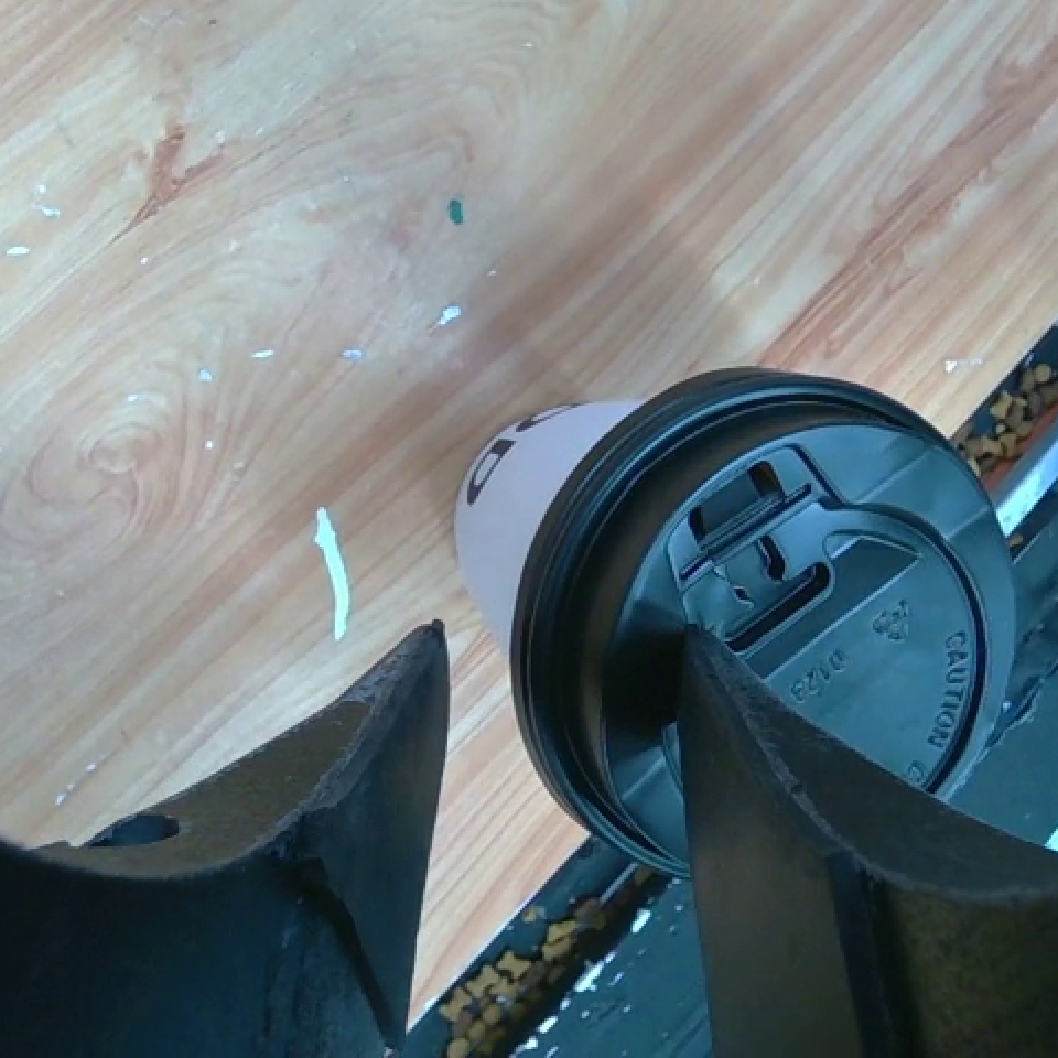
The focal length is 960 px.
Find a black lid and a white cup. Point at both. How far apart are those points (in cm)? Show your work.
Black lid: at (770, 516), depth ≈ 14.2 cm
White cup: at (536, 450), depth ≈ 20.6 cm
Offset across the image ≈ 4.0 cm
Depth offset = 20.6 - 14.2 = 6.4 cm
Straight-line distance = √(offset across the image² + depth offset²) = √(4.0² + 6.4²) = 7.5 cm
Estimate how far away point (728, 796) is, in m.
0.101
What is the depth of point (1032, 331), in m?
0.315
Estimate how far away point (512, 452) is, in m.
0.217
